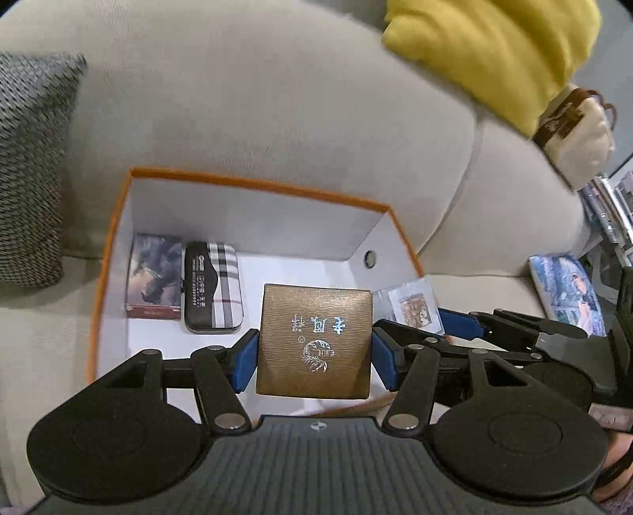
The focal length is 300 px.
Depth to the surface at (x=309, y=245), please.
Depth: 37.1 centimeters.
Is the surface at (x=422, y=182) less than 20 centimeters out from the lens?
No.
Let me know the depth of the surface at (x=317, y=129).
Close to 28.2 centimeters.
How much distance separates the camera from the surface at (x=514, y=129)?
42.1 centimeters, roughly.
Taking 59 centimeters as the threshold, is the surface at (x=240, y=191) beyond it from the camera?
No.
